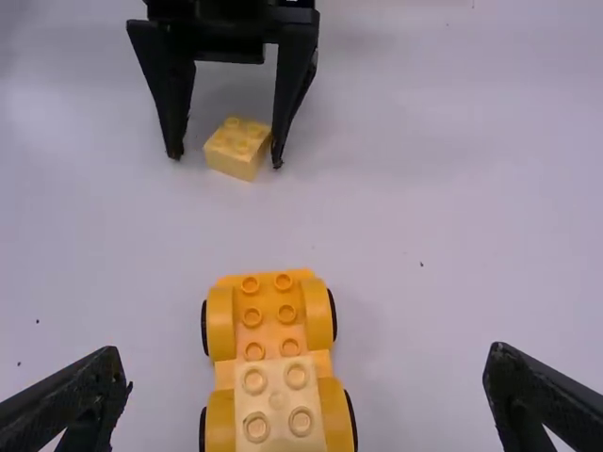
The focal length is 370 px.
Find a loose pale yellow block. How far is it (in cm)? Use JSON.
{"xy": [237, 149], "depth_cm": 23.1}
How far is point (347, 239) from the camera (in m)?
0.222
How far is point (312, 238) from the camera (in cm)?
22.1
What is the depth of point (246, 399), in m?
0.135
